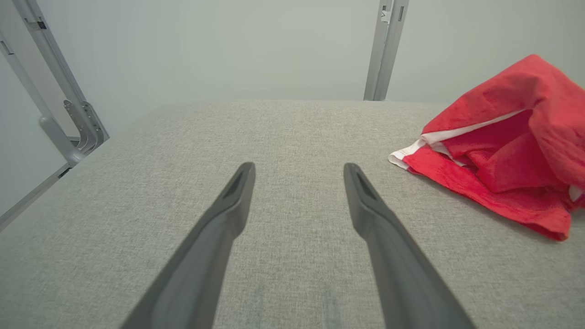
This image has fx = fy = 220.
1. Quick one: point column 68, row 161 or the garment at pixel column 502, row 155, which is farther out from the camera?
point column 68, row 161
2. Point column 151, row 173: less than 100 mm from camera? (Y/N)
N
3. Looking at this photo, what's the depth of point column 484, row 101? I need it in mm. Just the number.
200
4. Measure the straight-line distance from the garment at pixel column 502, row 155 to point column 470, row 236. I need it in mm. Just the number.
83
5. Give the depth of point column 44, row 124 relative to the camera. I need it in mm. Just the number.
655
